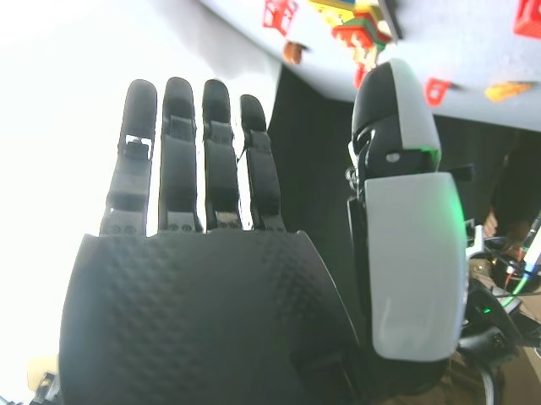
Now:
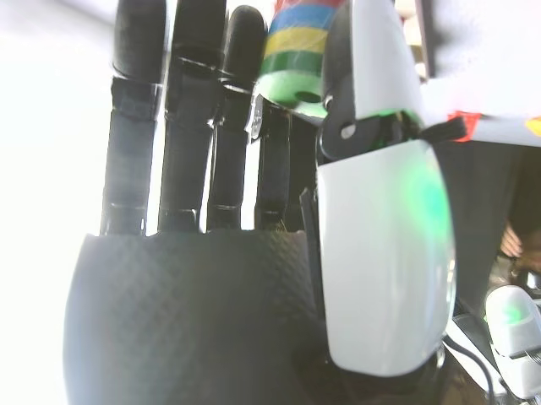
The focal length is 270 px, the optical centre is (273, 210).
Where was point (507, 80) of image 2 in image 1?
[452, 41]
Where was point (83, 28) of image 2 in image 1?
out of view
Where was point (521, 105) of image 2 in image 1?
[474, 69]
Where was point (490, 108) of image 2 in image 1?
[454, 74]
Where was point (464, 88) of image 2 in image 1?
[426, 49]
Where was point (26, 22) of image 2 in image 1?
out of view
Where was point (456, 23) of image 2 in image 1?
out of view
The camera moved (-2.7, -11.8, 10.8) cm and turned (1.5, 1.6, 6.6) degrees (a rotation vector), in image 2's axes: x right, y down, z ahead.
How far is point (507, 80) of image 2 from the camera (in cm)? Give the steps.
In image 1: (452, 41)
Lens distortion: too large to triangulate
Depth ≈ 25.3 cm
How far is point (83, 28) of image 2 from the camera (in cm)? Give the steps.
In image 1: out of view, so can't triangulate
Depth ≈ 27.4 cm
